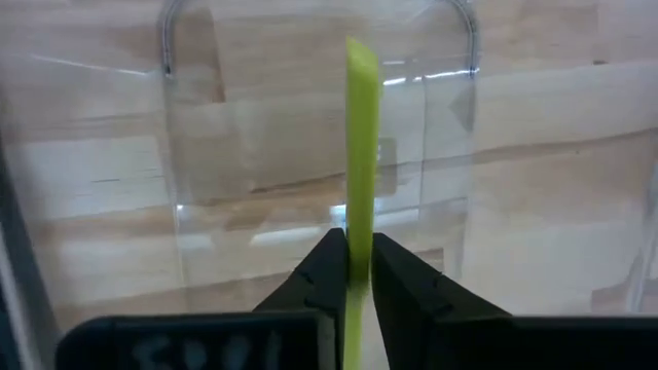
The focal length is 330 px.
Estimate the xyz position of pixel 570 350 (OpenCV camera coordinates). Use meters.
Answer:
(0.027, 0.018, 0.037)

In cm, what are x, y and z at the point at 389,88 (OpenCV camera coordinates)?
(2.7, -4.7, 15.6)

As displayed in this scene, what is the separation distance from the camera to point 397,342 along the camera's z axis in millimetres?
78

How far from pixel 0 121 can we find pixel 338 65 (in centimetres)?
14.6

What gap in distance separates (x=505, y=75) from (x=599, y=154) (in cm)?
7.3

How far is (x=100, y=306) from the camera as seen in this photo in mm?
162

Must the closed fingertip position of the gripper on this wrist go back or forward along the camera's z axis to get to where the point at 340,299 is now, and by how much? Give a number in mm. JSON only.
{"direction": "back", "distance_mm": 43}

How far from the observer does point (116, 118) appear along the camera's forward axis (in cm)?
14.4

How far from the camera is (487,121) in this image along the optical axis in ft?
0.548

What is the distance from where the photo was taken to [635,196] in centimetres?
18.9

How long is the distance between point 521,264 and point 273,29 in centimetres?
18.1

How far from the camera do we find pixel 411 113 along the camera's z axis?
160 mm

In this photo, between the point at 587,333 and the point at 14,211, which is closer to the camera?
the point at 587,333

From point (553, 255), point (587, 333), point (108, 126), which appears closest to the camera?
point (587, 333)

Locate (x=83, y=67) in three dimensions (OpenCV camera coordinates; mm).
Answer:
(-104, -51, 138)

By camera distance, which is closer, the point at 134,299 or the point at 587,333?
the point at 587,333

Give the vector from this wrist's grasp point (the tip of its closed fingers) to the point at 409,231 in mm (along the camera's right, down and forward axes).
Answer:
(31, 4, 65)

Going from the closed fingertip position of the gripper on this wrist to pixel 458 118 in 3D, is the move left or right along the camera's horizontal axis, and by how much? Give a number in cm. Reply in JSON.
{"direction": "right", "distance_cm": 5.2}

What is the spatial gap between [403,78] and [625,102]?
124 millimetres

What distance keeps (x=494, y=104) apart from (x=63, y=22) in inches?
7.66

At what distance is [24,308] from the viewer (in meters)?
0.154

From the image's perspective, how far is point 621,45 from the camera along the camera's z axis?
6.59 inches

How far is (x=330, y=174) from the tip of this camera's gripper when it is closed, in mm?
60

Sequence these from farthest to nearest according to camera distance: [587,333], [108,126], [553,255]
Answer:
[553,255] > [108,126] > [587,333]

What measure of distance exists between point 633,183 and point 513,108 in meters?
0.090

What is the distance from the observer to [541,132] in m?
0.172

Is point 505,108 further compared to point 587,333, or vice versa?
point 505,108
